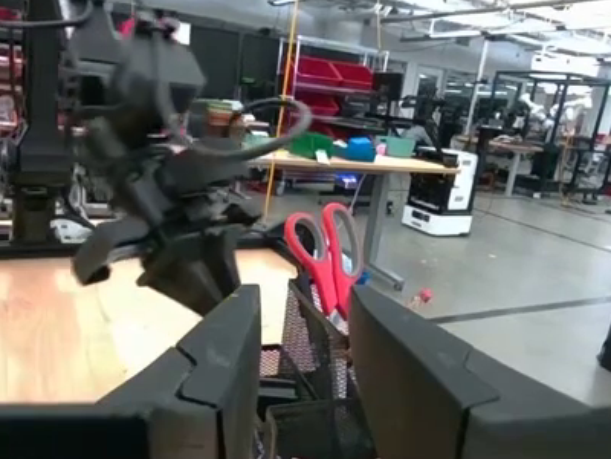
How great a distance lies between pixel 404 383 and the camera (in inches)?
2.98

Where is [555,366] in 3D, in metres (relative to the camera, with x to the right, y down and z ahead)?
(1.191, 0.657, 2.499)

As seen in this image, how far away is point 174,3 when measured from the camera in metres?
5.098

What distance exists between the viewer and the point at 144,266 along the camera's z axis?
14.32 inches

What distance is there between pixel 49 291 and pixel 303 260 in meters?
0.332

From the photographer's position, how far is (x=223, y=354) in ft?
0.234

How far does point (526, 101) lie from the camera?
19.136ft

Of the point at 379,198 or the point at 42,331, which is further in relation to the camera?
the point at 379,198

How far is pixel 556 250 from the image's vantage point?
4625 mm

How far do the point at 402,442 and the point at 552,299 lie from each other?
3.709 metres

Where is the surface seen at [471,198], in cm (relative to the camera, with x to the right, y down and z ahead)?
(146.8, -28.3, 457.0)

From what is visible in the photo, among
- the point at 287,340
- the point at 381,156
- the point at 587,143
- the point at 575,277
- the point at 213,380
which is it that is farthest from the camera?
the point at 587,143

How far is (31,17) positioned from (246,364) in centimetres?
58.8

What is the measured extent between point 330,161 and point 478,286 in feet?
4.940

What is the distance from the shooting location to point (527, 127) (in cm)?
586.2

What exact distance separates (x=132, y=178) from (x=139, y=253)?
0.213 ft

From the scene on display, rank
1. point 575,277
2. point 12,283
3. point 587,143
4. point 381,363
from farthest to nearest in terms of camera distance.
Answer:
point 587,143 → point 575,277 → point 12,283 → point 381,363

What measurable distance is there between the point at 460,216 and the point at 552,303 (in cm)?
138.3

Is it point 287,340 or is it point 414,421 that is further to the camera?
point 287,340

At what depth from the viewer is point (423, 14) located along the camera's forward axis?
5.659m

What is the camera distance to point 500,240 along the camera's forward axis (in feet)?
15.477

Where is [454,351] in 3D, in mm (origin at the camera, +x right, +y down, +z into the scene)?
(21, 18, 74)

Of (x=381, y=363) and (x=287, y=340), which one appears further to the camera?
(x=287, y=340)
